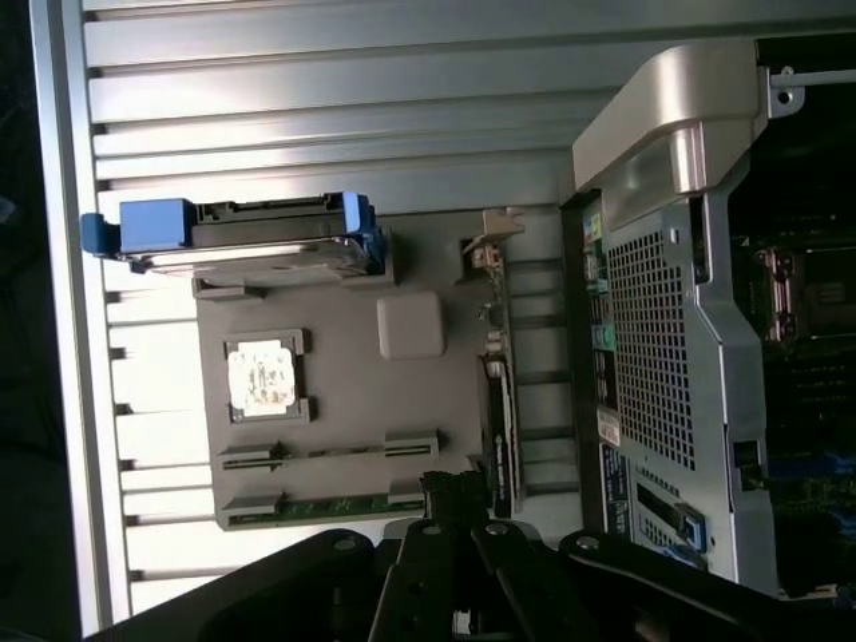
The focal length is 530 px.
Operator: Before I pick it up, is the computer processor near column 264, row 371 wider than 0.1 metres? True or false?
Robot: False
